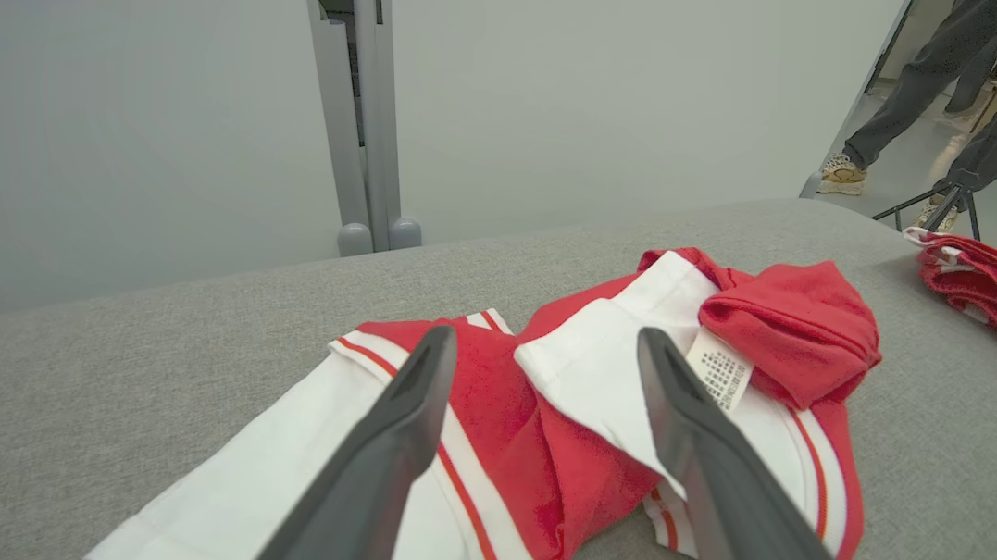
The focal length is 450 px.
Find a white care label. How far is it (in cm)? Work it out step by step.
Position in the image: (723, 368)
Edge pixels: (690, 350), (744, 392)
Size in pixels = sqrt((744 - 690)^2 + (392 - 350)^2) = 68 px
Actual size: about 2.6 cm
Depth = focal length * actual size / size in pixels = 450 * 2.6 / 68 = 17.2 cm
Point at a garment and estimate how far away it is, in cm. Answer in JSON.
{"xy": [538, 475], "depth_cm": 16.1}
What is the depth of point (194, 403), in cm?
19.5
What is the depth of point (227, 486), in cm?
16.3
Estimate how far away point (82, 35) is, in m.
0.356
